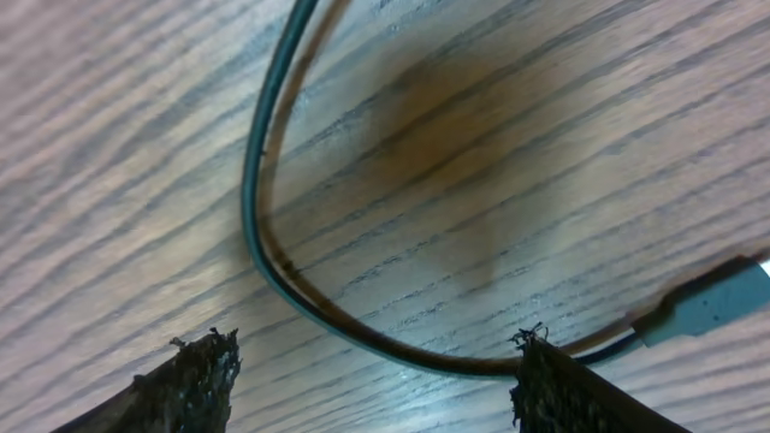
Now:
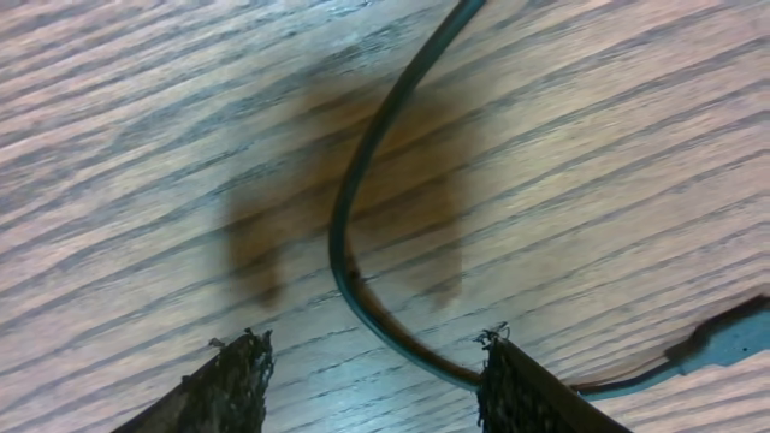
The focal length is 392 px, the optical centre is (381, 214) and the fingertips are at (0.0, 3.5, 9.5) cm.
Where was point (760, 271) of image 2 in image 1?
[734, 229]
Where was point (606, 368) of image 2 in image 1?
[567, 342]
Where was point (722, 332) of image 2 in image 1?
[688, 300]
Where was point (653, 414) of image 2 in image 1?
[629, 387]
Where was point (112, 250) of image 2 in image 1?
[84, 261]
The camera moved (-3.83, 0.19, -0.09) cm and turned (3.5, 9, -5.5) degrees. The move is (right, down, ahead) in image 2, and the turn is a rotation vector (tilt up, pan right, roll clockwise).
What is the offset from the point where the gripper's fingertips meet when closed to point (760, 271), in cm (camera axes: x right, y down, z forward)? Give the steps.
Same point in image 1: (734, 229)
Lens distortion: small
With the camera's turn undone = (734, 229) rotated by (-3.5, -9, 5.5) degrees = (634, 277)
Disparity in x = 634 − 760 = -126 px
Pixels from centre = 634 − 381 = 253 px
Depth = (focal length × move right − pixels from centre × move ahead) ÷ disparity = (392 × (-3.83) − 253 × (-0.09)) ÷ (-126) = (-1501.36 − (-22.77)) ÷ (-126) = -1478.59 ÷ (-126) = 11.7 cm
Right of the camera ≈ 11.5 cm
Down from the camera ≈ 1.7 cm
From the fingertips = (right, down, depth) − fingertips = (11.5, 1.7, 11.7) − (0.0, 3.5, 9.5) = (11.5, -1.8, 2.2) cm
Between the fingers? no
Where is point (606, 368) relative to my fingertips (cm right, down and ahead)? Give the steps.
Same point in image 1: (567, 342)
Lens distortion: small
With the camera's turn undone = (567, 342) rotated by (-3.5, -9, 5.5) degrees = (486, 375)
Disparity in x = 486 − 606 = -120 px
Pixels from centre = 486 − 381 = 105 px
Depth = (focal length × move right − pixels from centre × move ahead) ÷ disparity = (392 × (-3.83) − 105 × (-0.09)) ÷ (-120) = (-1501.36 − (-9.45)) ÷ (-120) = -1491.91 ÷ (-120) = 12.4 cm
Right of the camera = (x − centre x) × depth ÷ focal length = (606 − 381) × 12.4 ÷ 392 = 7.1 cm
Down from the camera = (y − centre y) × depth ÷ focal length = (368 − 214) × 12.4 ÷ 392 = 4.9 cm
From the fingertips = (right, down, depth) − fingertips = (7.1, 4.9, 12.4) − (0.0, 3.5, 9.5) = (7.1, 1.4, 2.9) cm
Between the fingers? no
